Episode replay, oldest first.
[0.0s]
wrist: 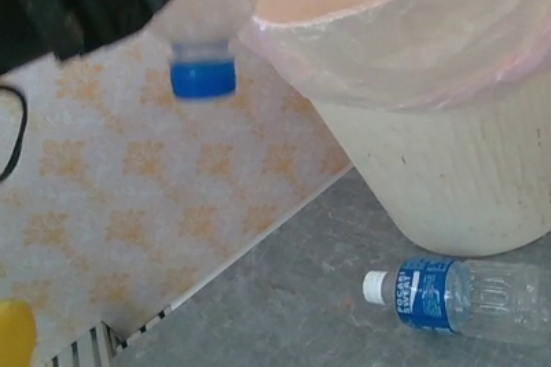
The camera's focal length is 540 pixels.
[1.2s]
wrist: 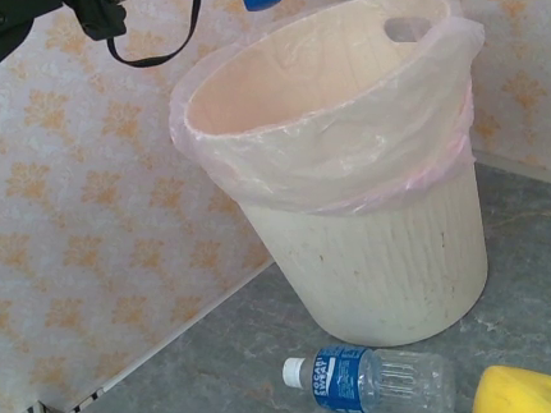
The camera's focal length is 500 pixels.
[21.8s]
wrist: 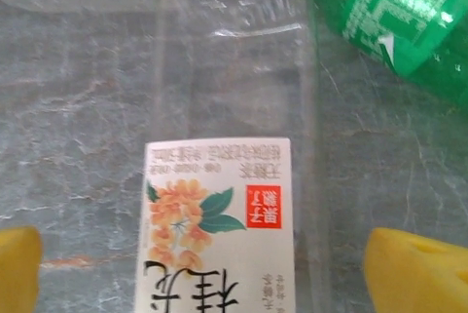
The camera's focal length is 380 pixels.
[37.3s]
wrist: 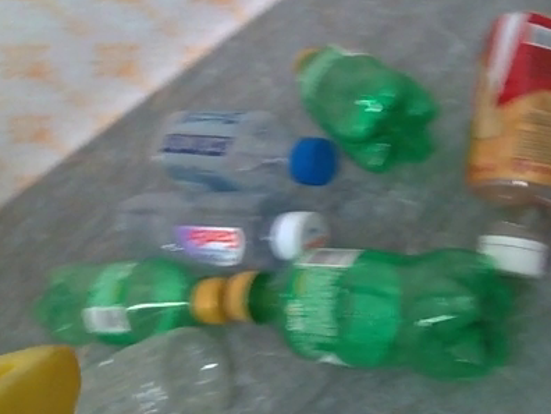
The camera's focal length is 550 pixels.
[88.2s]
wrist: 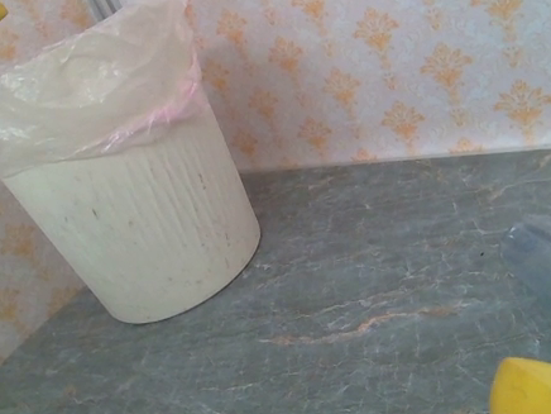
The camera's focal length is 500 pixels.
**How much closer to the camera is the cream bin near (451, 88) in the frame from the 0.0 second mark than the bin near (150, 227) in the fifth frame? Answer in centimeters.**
11.0

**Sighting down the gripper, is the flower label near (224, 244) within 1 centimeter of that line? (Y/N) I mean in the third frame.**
N

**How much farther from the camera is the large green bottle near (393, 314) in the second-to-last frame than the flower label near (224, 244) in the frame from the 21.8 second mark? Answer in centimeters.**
12.3

